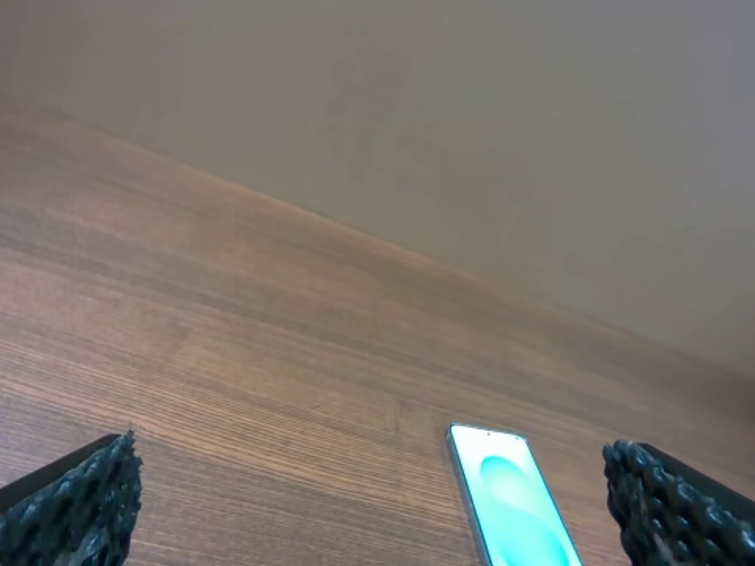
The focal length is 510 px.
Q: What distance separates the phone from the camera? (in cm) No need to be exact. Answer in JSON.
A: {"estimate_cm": 32}
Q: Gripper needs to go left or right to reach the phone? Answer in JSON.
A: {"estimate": "right"}
